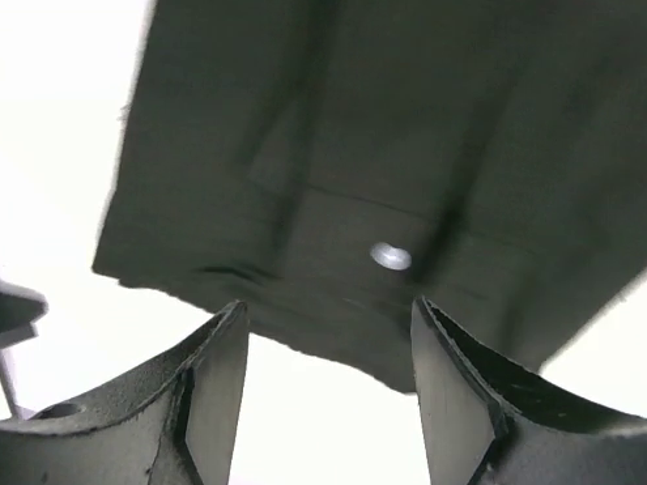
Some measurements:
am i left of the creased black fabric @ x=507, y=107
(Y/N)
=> Y
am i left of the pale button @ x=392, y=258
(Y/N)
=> Y
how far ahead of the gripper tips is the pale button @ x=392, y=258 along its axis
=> Approx. 7.8 centimeters.
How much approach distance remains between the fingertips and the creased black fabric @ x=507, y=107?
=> Estimated 9.5 centimeters.
